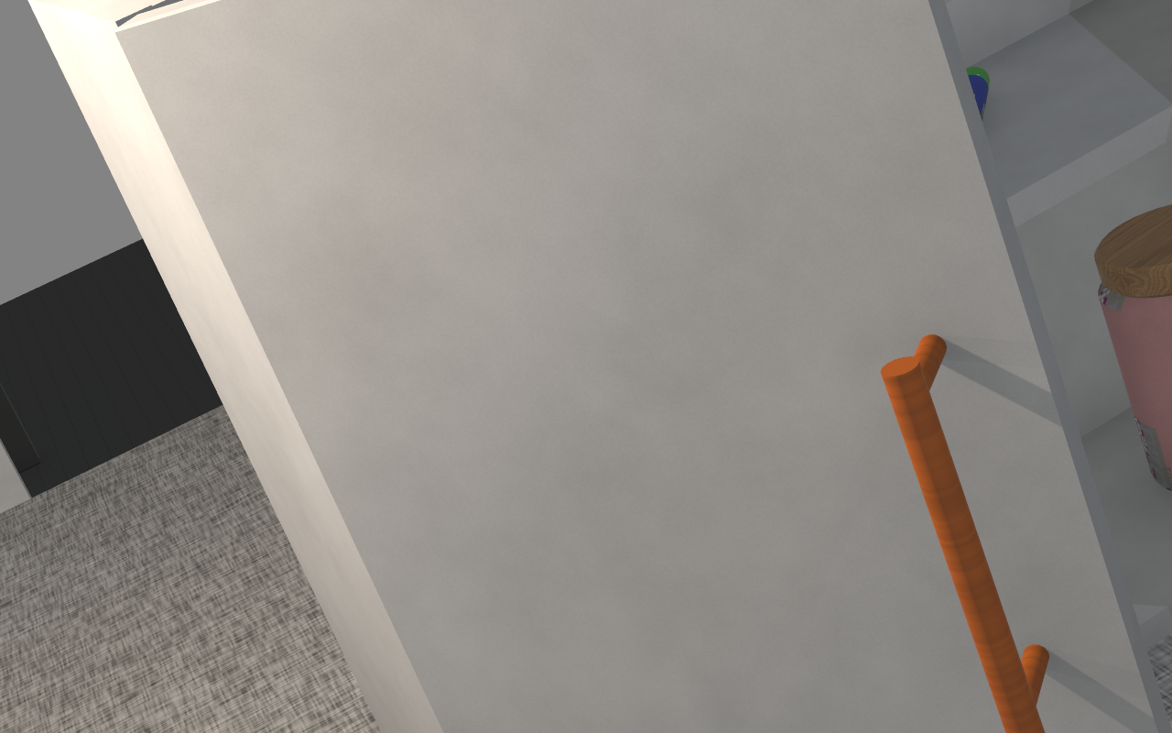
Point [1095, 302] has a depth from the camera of 1.03 m.
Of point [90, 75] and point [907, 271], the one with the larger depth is point [90, 75].
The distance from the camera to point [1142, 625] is 0.88 m.
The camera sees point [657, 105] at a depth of 0.59 m.
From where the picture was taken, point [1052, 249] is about 1.01 m away.
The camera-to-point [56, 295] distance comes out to 5.23 m.
